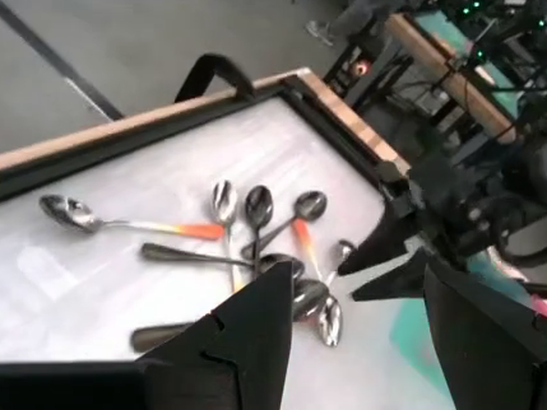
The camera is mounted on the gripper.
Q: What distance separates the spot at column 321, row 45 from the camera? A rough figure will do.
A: Estimated at 3409 mm.
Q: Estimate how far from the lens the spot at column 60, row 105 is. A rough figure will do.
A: 1606 mm, roughly.
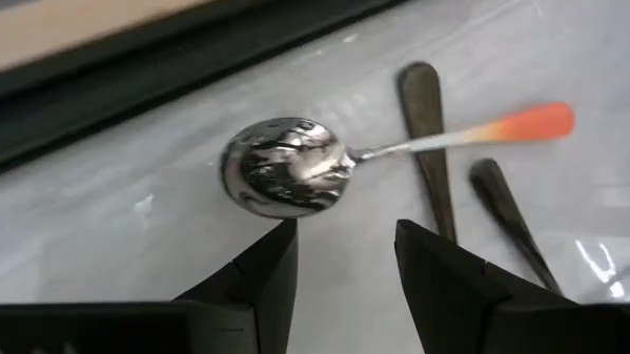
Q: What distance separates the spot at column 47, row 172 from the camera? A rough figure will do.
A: Estimated at 100 mm.
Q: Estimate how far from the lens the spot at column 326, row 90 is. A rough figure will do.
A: 131 mm, roughly.
